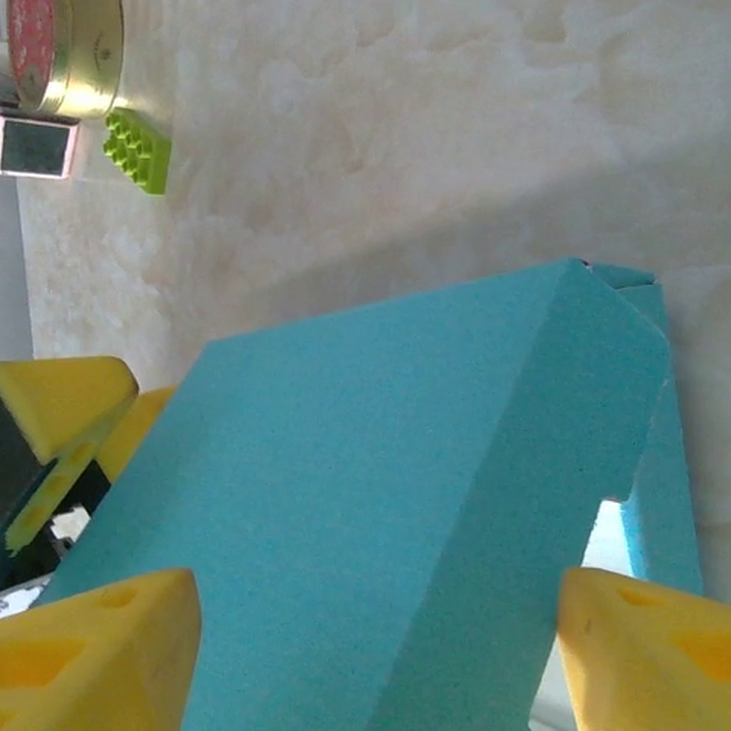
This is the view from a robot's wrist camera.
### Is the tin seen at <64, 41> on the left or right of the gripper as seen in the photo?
left

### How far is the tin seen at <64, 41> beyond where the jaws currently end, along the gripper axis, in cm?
32.7 cm

